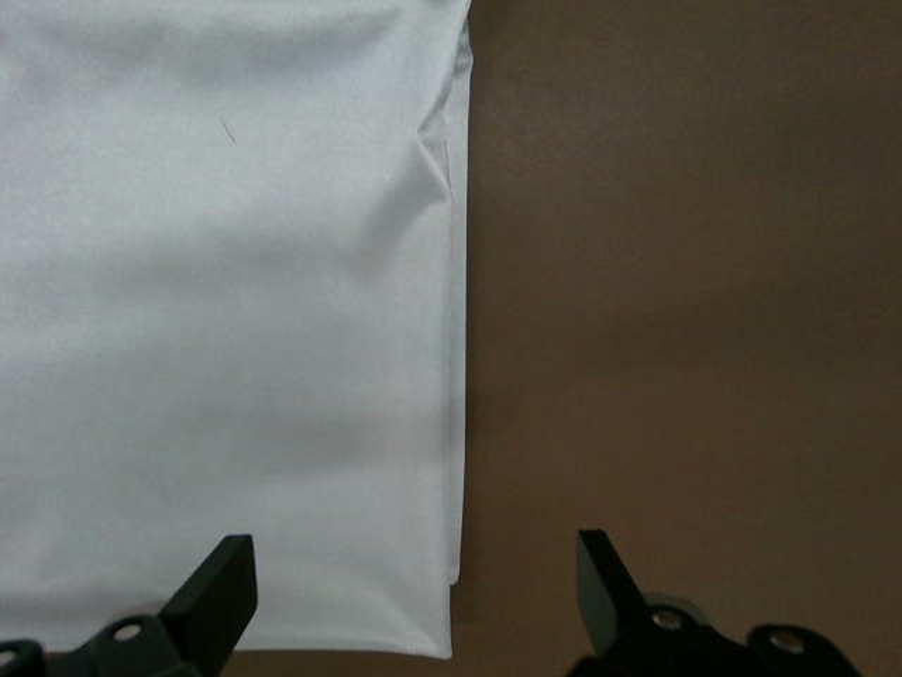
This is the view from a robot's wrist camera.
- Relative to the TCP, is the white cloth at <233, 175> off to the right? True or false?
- False.
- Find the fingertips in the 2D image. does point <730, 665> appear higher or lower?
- In the 2D image, point <730, 665> appears lower than the fingertips.
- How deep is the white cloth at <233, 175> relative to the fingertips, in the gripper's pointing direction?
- Estimated 11 centimetres.
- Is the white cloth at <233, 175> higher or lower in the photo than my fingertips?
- The white cloth at <233, 175> is higher in the photo.
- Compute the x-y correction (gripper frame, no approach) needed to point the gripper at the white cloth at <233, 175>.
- The gripper should go 9 centimetres to the left and 13 centimetres up.
